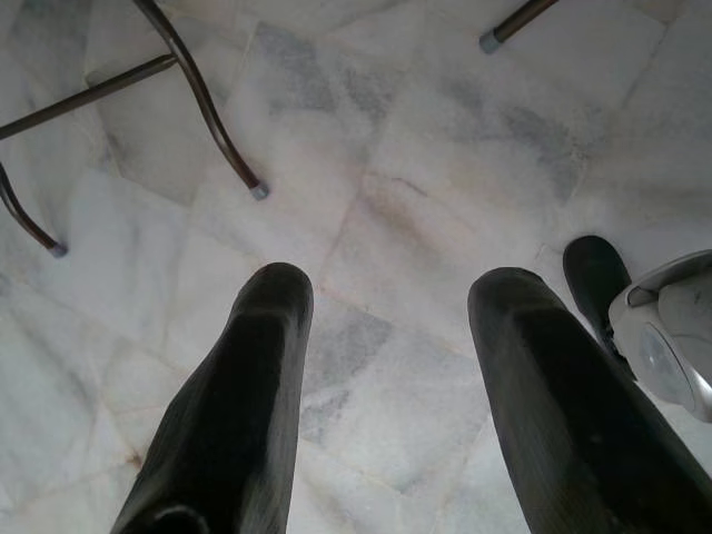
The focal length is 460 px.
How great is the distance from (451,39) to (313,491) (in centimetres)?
71.7

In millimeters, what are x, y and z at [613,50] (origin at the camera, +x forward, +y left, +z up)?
(579, -321, 274)

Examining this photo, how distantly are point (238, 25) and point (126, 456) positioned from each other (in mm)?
804

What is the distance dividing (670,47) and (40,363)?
118.4 centimetres

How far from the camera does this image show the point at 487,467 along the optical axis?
0.654 meters

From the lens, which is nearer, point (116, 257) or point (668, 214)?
point (668, 214)

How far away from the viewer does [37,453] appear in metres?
0.954

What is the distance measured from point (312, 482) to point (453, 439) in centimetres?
24.7

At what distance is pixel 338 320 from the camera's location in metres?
0.711

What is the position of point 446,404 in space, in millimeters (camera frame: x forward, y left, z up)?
(666, -126, -197)

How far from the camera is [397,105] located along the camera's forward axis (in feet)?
2.186

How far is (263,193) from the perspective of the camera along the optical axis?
28.74 inches

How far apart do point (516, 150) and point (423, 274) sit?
210 mm

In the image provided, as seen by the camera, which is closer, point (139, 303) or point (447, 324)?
point (447, 324)

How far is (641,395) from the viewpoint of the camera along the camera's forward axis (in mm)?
67

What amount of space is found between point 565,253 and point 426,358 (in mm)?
239

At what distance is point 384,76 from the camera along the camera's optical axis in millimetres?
671

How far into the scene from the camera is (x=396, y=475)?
699mm

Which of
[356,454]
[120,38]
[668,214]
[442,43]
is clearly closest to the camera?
[668,214]

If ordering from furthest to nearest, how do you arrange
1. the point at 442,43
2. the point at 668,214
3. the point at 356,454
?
1. the point at 356,454
2. the point at 442,43
3. the point at 668,214

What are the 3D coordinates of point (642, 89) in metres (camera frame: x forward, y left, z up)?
(0.572, -0.353, 0.222)

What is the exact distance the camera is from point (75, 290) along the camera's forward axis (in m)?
0.892

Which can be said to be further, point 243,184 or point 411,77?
point 243,184
